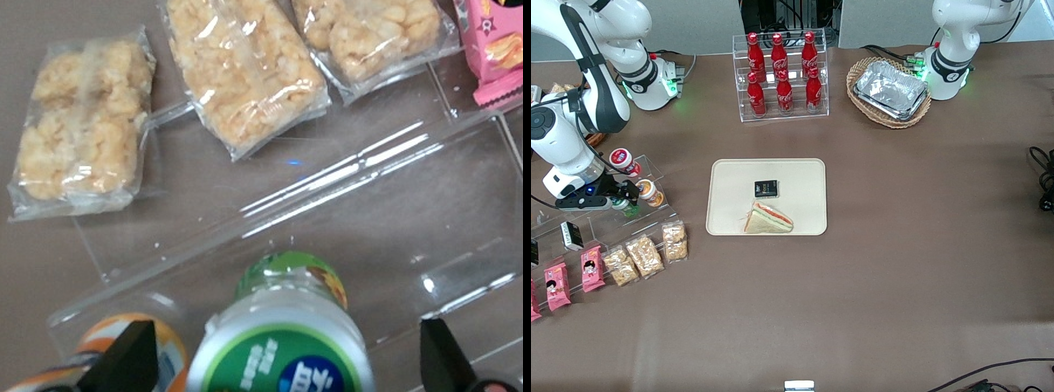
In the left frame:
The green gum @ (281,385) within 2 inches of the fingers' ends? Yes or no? yes
